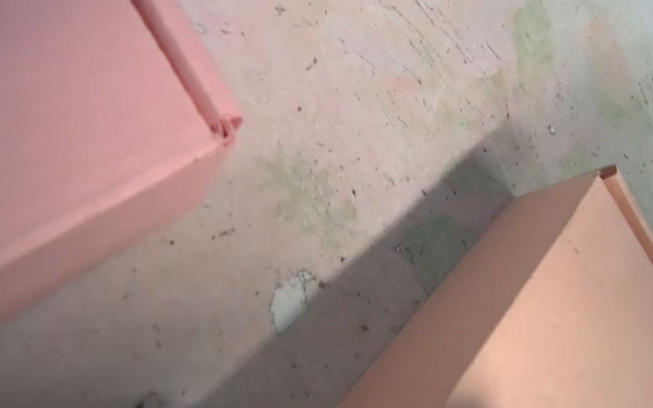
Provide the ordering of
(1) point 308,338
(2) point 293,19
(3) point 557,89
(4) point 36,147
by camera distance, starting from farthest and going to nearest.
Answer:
1. (3) point 557,89
2. (2) point 293,19
3. (1) point 308,338
4. (4) point 36,147

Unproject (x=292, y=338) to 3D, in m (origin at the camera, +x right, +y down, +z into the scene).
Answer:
(-0.009, 0.036, 0.126)

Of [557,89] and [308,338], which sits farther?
[557,89]

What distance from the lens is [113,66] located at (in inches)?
3.17

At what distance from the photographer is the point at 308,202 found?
136 millimetres

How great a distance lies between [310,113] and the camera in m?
0.143

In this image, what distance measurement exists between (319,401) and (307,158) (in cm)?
6.7

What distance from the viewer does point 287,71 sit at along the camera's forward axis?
0.143 metres

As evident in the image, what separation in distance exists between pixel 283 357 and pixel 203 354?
21 mm

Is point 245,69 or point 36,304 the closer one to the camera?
point 36,304

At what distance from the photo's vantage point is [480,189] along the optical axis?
0.553 feet

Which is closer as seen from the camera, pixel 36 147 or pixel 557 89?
pixel 36 147

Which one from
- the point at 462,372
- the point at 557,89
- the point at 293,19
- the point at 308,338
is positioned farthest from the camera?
the point at 557,89

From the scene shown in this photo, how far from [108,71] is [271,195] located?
0.195ft

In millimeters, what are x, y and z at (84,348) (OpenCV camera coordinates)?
(-54, 31, 106)

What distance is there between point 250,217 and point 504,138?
0.115m

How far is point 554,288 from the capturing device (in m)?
0.114

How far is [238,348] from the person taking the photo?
11.9 centimetres

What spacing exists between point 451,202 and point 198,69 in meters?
0.106

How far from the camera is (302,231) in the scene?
134 millimetres

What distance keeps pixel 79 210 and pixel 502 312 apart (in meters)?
0.092

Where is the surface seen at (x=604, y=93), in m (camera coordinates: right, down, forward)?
(0.152, -0.056, 0.223)

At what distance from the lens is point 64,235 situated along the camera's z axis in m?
0.073
